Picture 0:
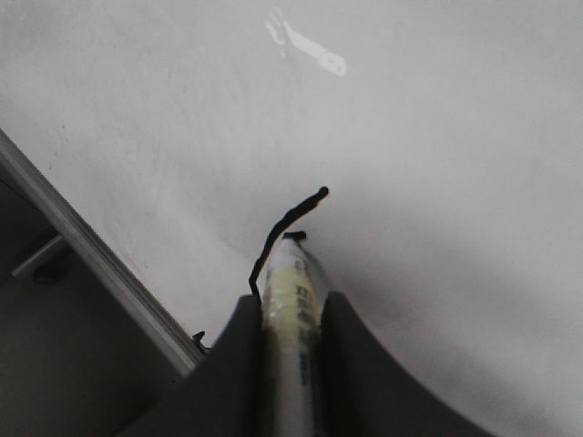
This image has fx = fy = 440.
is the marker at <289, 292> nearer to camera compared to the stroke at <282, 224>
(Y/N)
Y

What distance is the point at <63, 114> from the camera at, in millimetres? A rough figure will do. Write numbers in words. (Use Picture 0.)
two hundred seventy millimetres

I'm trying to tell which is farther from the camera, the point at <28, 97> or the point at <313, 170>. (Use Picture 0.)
the point at <28, 97>

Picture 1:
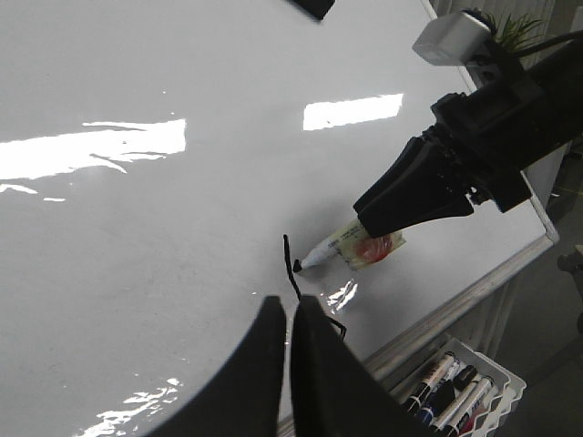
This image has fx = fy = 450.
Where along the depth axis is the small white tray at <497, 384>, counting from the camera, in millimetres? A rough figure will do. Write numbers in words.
five hundred seventy-two millimetres

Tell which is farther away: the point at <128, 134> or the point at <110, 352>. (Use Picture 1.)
the point at <128, 134>

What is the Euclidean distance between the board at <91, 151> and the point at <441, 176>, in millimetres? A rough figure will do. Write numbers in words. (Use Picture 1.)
two hundred twenty-nine millimetres

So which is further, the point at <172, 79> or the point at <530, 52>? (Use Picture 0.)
the point at <172, 79>

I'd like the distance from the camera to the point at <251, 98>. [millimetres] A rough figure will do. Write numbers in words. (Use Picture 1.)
three hundred seventy-six millimetres

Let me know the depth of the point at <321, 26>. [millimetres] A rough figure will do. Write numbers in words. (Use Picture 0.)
one hundred sixty-seven millimetres

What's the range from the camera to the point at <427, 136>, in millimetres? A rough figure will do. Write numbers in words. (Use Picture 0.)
one hundred fifty-two millimetres

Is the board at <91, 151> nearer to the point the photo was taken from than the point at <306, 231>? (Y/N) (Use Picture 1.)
Y

